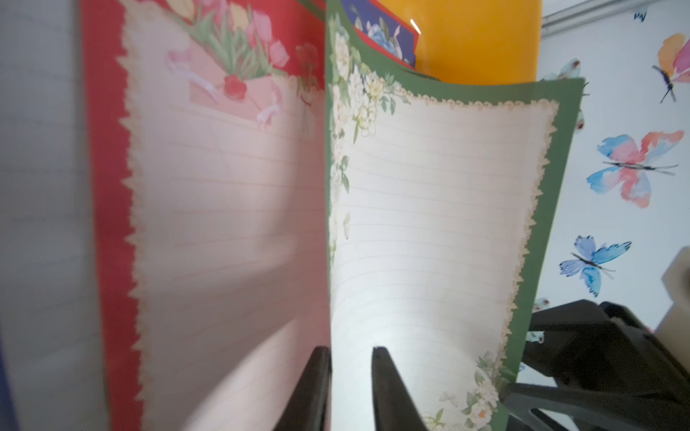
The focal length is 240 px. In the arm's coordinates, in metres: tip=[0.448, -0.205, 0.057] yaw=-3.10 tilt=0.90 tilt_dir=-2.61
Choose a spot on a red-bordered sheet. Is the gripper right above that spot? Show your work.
Red-bordered sheet: at (224, 224)
Going straight down, the gripper lands at: (328, 344)
Gap right in the image ≈ -0.034 m
Gap up in the image ≈ 0.049 m
Image right, in the arm's axes = (cos(yaw), sin(yaw)) = (cos(-3.10), sin(-3.10)) = (-0.999, -0.042)
Image up, in the arm's axes = (-sin(yaw), cos(yaw)) = (0.042, -0.999)
Move = gap right × image right + gap up × image up = -0.034 × (-0.999, -0.042) + 0.049 × (0.042, -0.999) = (0.036, -0.048) m
Target = tip + move = (0.448, -0.205) + (0.036, -0.048) = (0.484, -0.253) m
Distance to move = √(0.036² + (-0.048)²) = 0.060 m
Lined up (within 0.02 m)? 0.060 ≥ 0.02, so no
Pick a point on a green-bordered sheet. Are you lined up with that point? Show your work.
Green-bordered sheet: at (429, 224)
Going straight down, the gripper lands at: (328, 344)
Gap right in the image ≈ 0.065 m
Gap up in the image ≈ 0.043 m
Image right, in the arm's axes = (cos(yaw), sin(yaw)) = (cos(-3.10), sin(-3.10)) = (-0.999, -0.042)
Image up, in the arm's axes = (-sin(yaw), cos(yaw)) = (0.042, -0.999)
Move = gap right × image right + gap up × image up = 0.065 × (-0.999, -0.042) + 0.043 × (0.042, -0.999) = (-0.063, -0.046) m
Target = tip + move = (0.448, -0.205) + (-0.063, -0.046) = (0.385, -0.251) m
Distance to move = √((-0.063)² + (-0.046)²) = 0.078 m
Lined up (within 0.02 m)? 0.078 ≥ 0.02, so no
